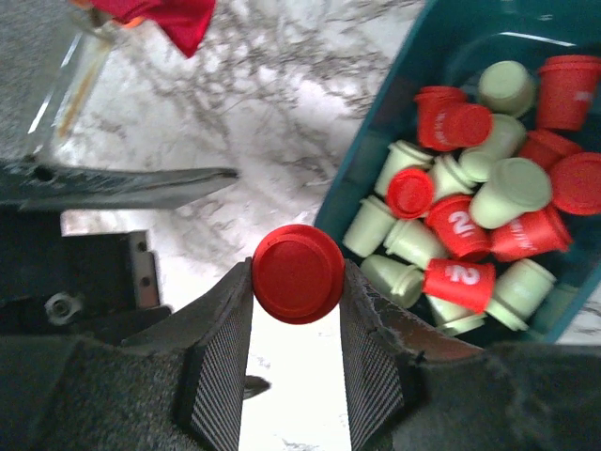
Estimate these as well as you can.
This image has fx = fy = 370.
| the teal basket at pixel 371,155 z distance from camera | 28 cm |
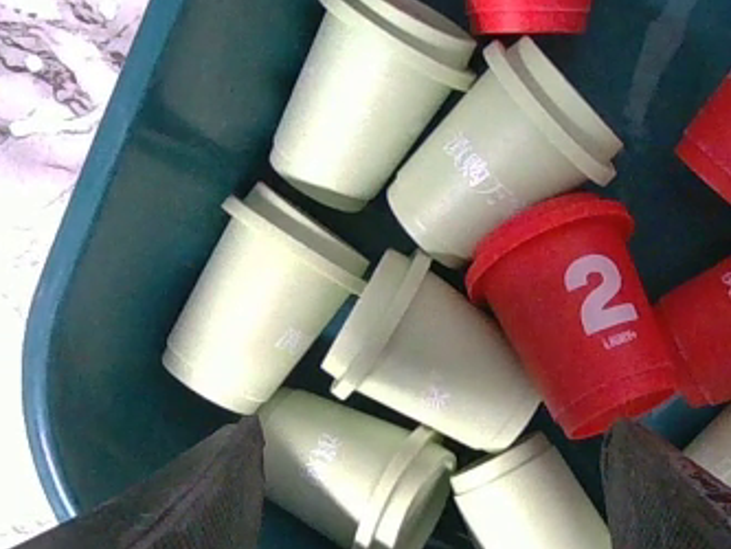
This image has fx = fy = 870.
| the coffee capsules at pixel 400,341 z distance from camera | 18 cm |
